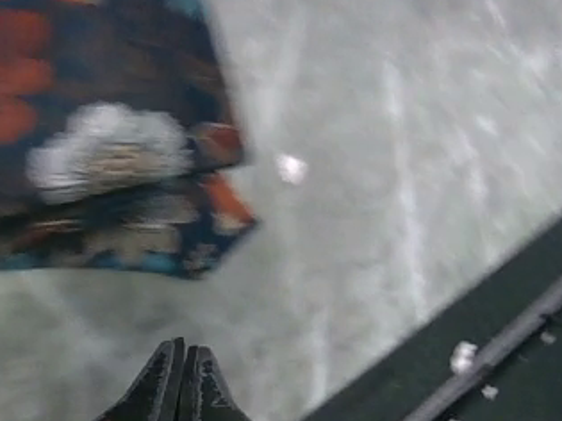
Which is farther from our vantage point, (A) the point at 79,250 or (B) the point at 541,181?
(B) the point at 541,181

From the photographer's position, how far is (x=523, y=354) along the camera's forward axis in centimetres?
27.8

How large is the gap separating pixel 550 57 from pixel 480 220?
0.081 metres

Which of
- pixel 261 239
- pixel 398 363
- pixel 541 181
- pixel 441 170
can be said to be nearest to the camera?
pixel 261 239

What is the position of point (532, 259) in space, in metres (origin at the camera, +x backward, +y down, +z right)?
(-0.287, 0.020, 0.100)

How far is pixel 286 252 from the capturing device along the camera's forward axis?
9.03 inches

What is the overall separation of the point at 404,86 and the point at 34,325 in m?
0.155

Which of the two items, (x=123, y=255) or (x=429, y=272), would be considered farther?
(x=429, y=272)

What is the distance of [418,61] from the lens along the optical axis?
267 mm

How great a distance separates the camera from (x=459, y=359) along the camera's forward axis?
0.859 feet

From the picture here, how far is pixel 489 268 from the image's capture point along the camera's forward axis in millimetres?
274

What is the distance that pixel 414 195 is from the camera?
25.9 cm

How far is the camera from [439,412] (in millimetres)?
253

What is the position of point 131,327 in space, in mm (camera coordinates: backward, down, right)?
(-199, 34, -44)

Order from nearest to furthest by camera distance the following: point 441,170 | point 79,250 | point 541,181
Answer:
point 79,250 < point 441,170 < point 541,181

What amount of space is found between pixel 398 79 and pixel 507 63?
0.057 metres

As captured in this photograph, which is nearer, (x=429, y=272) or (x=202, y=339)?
(x=202, y=339)

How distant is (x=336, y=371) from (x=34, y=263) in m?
0.106

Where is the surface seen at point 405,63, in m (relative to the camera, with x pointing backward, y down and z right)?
(-0.264, -0.053, 0.045)

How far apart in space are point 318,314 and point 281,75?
0.080 m

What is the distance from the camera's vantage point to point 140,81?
0.439ft

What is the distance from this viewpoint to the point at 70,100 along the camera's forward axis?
130 mm
